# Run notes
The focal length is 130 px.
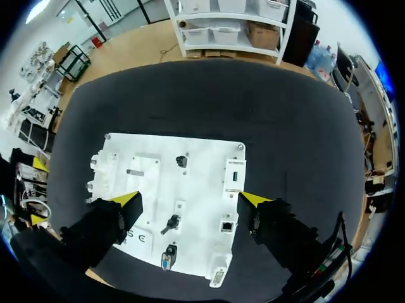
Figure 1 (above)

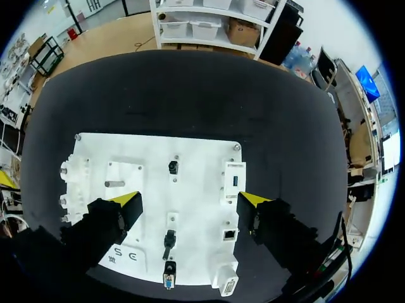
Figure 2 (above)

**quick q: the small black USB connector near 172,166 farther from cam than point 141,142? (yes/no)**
No

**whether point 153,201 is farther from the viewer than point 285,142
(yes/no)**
No

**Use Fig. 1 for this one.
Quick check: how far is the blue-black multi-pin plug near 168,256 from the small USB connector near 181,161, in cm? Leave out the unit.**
15.0

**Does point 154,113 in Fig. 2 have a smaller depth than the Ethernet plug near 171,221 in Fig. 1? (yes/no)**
No

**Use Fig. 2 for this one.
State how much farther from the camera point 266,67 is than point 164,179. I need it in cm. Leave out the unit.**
7.9

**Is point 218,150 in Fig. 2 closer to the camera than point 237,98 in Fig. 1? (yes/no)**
Yes

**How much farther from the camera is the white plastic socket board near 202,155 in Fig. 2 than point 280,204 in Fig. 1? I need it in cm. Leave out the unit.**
12.2

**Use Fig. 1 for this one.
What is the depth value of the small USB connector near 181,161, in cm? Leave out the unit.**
20.0

